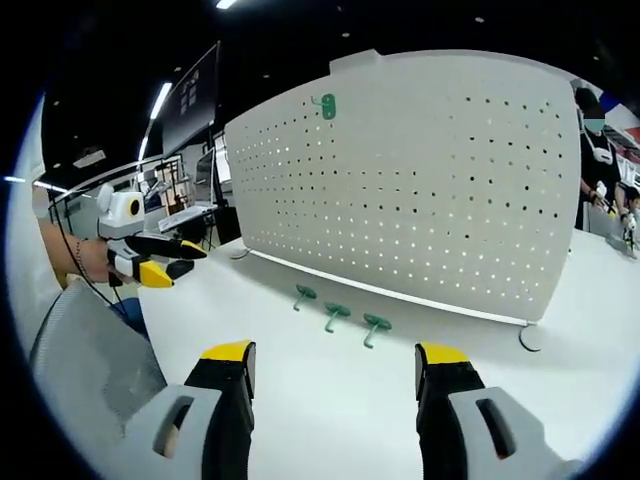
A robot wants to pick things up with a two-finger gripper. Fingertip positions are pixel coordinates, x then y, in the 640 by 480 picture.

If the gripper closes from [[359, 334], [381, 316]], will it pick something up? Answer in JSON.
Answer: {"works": true}

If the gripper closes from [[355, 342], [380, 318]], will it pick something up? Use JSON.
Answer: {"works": true}

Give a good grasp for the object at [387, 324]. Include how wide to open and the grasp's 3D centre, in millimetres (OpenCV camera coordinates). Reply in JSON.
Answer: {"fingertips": [[353, 336], [390, 314]], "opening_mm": 72, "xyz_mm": [59, 114, 286]}

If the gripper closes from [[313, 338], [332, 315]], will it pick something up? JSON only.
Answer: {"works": false, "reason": "finger_hits_object"}

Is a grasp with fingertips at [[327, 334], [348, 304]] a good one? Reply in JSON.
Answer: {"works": true}

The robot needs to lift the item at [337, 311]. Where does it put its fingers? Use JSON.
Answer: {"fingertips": [[318, 306], [358, 316]]}

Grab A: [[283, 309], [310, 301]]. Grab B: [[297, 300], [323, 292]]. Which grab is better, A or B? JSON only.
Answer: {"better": "B", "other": "misses"}

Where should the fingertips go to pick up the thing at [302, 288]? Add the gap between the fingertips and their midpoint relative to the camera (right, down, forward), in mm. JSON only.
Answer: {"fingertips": [[292, 299], [310, 286]], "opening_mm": 49, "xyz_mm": [-54, 85, 375]}

